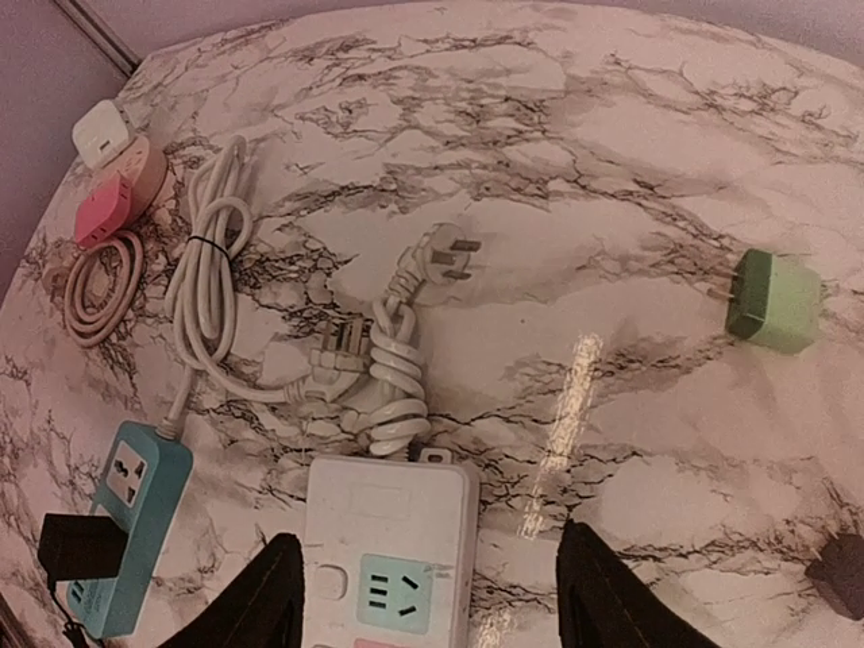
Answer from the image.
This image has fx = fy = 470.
If things can only be pushed leftward in the camera's view, which of the teal power strip at (149, 469) or the green USB charger at (775, 297) should be pushed to widen the gap between them?
Options: the green USB charger | the teal power strip

the teal power strip

If your eyes travel down the frame, which of the green USB charger at (775, 297) or the teal power strip at (149, 469) is the final one they meet?
Options: the teal power strip | the green USB charger

the teal power strip

To push the green USB charger at (775, 297) off the nearer of the photo's left and right edges, which side of it do I poke, left or right?
Options: left | right

left

